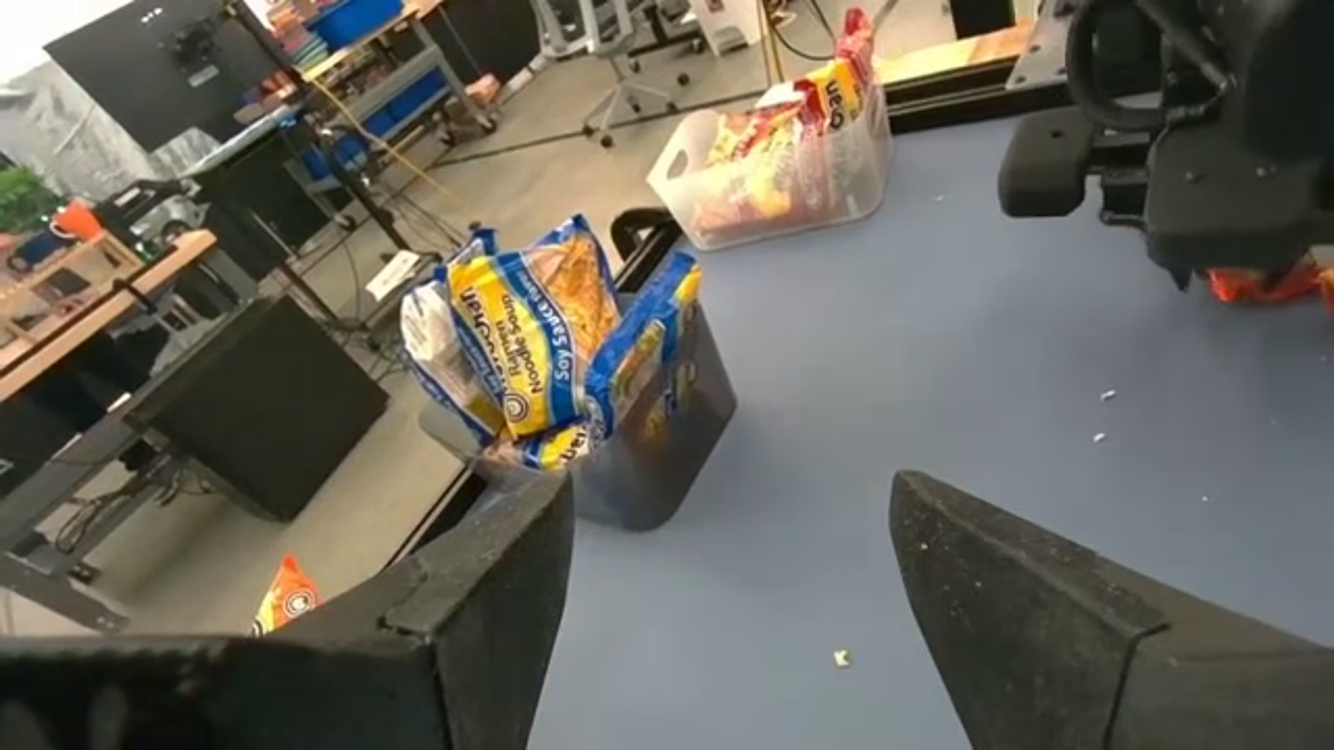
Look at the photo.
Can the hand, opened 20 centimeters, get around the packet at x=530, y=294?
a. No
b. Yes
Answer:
b
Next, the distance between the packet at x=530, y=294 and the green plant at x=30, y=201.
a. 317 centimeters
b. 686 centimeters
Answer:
a
